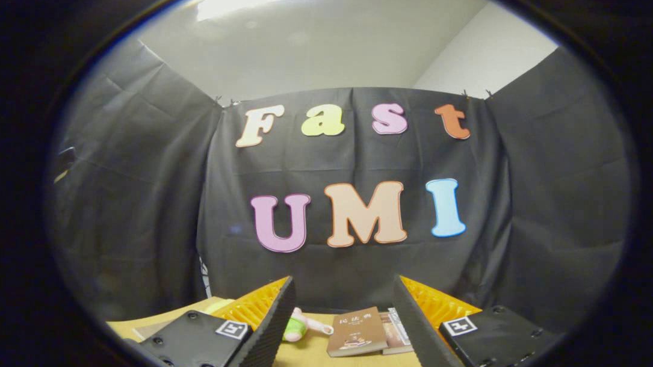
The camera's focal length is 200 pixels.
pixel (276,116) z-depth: 109.8 cm
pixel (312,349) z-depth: 37.0 cm
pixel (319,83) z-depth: 134.1 cm
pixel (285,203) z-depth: 93.3 cm
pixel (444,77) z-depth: 112.8 cm
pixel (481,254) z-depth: 66.5 cm
